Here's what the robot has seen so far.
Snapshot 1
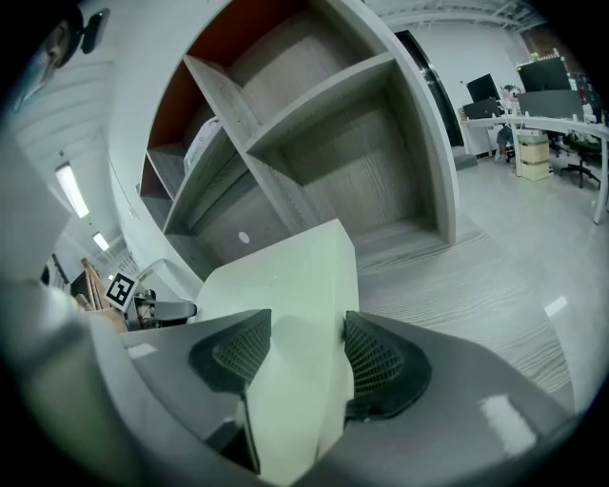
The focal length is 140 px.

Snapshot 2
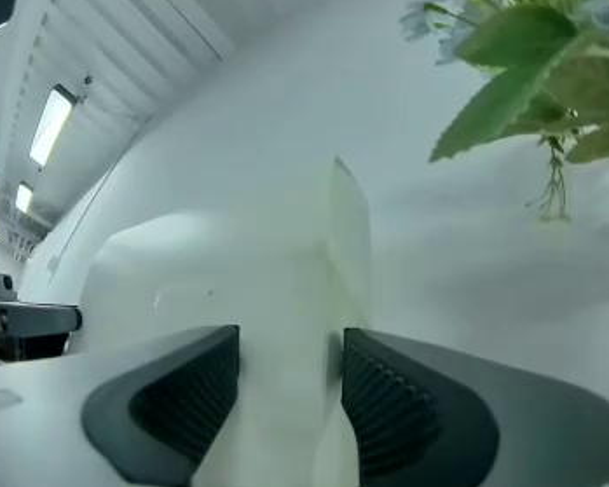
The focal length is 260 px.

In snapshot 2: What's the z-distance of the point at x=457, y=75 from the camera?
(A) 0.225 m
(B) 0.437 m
(A) 0.225 m
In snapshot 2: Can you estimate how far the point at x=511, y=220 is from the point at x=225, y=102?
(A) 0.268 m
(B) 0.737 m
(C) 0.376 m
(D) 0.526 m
(B) 0.737 m
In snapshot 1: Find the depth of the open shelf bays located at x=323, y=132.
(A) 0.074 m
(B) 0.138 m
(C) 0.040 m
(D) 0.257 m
(D) 0.257 m
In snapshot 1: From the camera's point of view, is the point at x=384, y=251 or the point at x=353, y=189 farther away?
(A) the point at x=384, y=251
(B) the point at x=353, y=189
(B) the point at x=353, y=189
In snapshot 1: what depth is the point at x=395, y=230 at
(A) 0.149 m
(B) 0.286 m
(B) 0.286 m
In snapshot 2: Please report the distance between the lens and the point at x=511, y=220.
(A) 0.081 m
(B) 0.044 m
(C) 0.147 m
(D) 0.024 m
(C) 0.147 m
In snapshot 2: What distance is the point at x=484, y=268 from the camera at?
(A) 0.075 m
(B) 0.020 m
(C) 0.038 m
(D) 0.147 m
(D) 0.147 m
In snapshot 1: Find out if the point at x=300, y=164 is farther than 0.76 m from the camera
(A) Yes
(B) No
(B) No
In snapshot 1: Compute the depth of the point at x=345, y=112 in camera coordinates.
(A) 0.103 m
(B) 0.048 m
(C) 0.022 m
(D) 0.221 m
(D) 0.221 m
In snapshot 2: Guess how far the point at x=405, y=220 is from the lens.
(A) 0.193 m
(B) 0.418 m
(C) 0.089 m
(A) 0.193 m
